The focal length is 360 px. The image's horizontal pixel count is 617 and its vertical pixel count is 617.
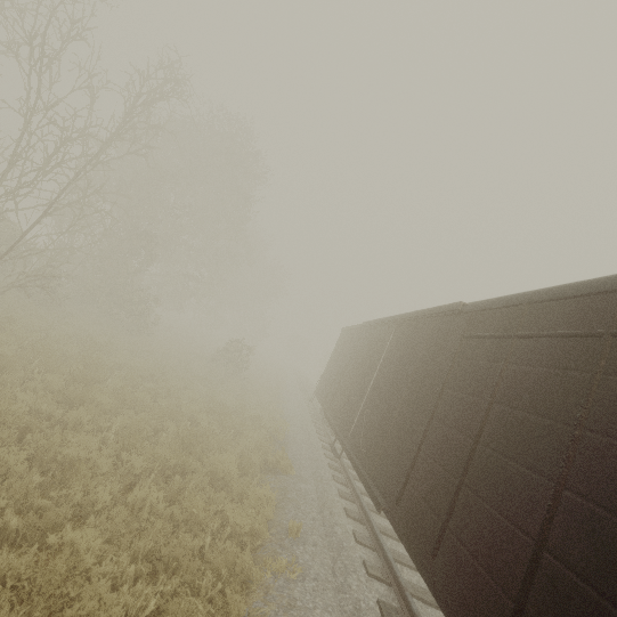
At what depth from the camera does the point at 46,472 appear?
601 centimetres

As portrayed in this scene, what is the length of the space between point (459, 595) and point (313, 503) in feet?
17.4

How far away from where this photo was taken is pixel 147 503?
18.6 feet

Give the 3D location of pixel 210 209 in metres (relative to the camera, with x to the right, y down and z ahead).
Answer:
(-7.23, -7.32, 26.36)

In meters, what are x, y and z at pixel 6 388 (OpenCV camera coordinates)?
(-5.84, 1.53, 7.04)

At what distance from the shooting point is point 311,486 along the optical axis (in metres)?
9.64

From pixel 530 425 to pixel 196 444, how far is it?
7944 mm

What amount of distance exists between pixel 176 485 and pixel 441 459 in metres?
4.41

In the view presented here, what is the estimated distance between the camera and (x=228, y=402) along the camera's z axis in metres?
15.3

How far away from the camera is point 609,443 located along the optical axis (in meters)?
2.93

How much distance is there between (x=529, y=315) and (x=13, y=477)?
24.0 feet

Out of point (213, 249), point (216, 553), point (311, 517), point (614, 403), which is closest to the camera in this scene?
point (614, 403)

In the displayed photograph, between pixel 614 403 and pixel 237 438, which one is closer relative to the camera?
pixel 614 403

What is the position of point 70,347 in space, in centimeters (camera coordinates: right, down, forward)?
(-787, 126, 1198)

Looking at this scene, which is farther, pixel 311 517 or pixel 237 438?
pixel 237 438

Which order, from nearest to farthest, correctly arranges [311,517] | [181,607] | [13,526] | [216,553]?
[181,607]
[13,526]
[216,553]
[311,517]

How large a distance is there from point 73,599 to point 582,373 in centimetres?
575

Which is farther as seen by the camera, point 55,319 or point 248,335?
point 248,335

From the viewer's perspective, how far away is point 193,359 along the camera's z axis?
69.7 ft

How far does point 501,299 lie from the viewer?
5.26 m

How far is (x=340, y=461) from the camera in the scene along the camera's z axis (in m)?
12.3

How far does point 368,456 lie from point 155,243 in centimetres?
1763
